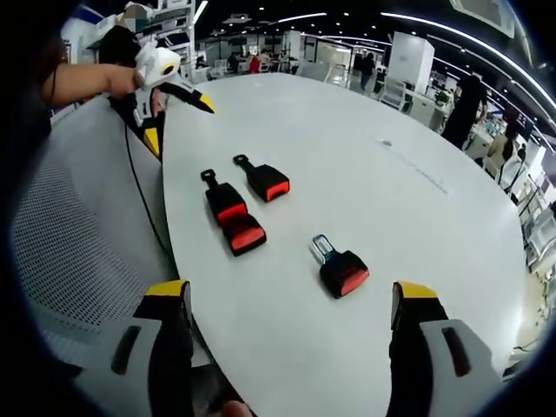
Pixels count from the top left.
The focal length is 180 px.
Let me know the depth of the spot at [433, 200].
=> 35.8cm.
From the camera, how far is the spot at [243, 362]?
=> 14.3cm.
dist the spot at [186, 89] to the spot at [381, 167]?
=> 48.3cm.
